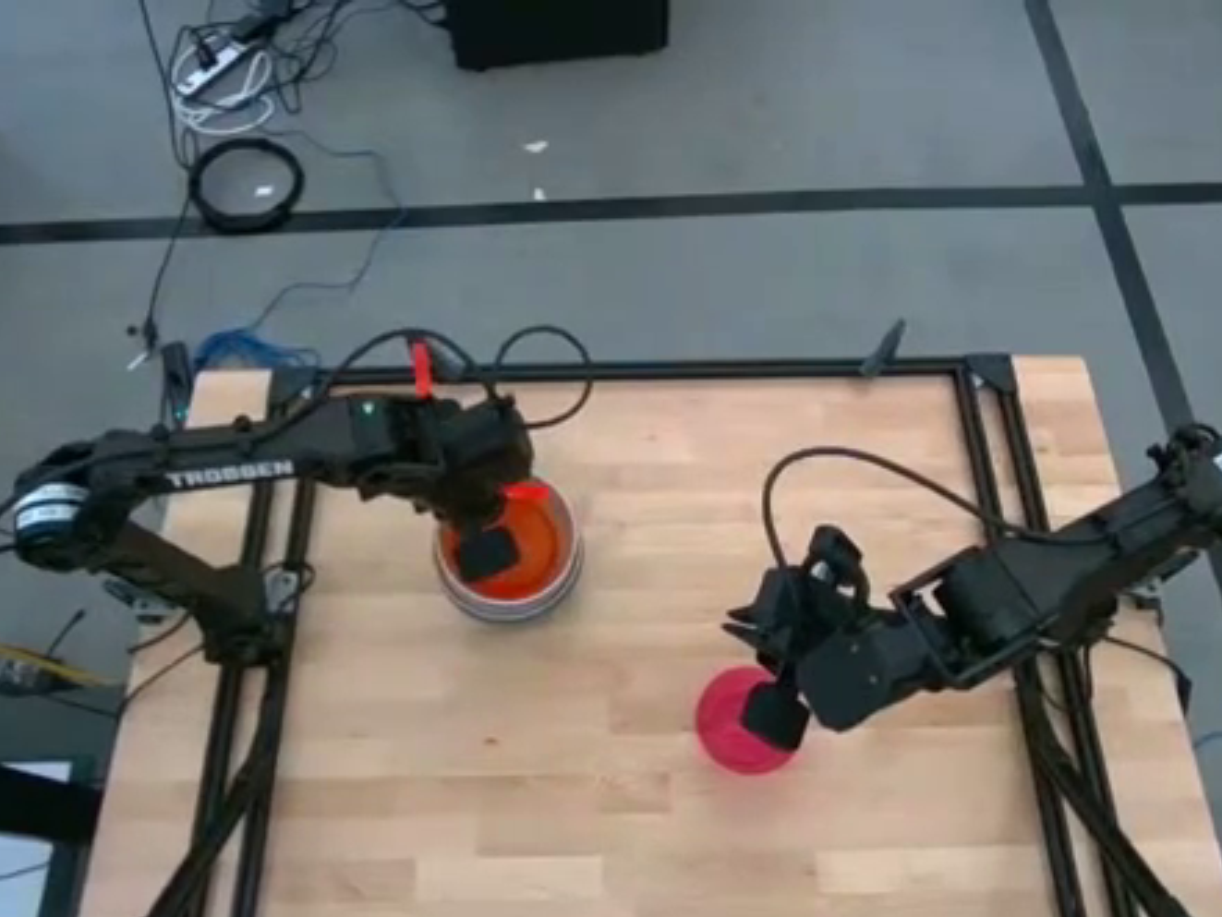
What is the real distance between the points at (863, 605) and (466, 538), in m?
0.390
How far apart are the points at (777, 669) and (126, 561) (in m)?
0.560
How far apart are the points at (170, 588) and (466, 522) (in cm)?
27.8
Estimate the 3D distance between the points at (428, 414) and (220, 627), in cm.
34.6
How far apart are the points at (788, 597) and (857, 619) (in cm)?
5.8
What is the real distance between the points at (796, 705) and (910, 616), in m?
0.134
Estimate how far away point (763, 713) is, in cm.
67.7
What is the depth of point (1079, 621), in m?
0.883
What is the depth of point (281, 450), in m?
0.692
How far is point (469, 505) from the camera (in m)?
0.862
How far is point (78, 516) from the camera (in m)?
0.657
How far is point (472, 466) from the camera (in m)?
0.765
